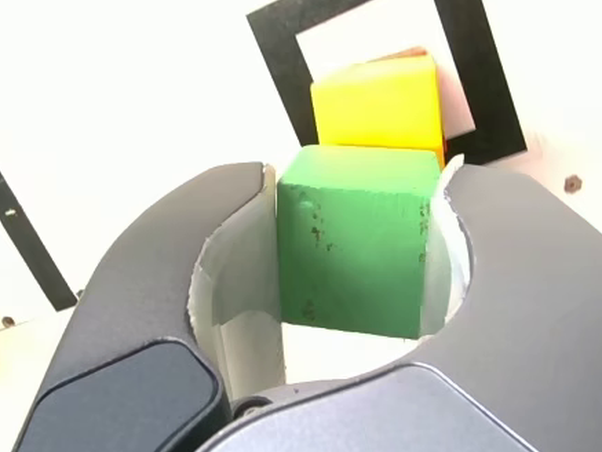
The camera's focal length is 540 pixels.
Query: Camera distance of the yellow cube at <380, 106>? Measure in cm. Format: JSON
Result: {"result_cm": 17}
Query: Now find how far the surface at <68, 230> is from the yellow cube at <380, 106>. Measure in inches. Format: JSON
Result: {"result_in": 8}
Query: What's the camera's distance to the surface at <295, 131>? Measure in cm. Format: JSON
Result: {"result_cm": 26}
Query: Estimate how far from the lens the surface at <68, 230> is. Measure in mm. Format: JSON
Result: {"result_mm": 308}
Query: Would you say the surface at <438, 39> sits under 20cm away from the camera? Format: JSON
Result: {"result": false}
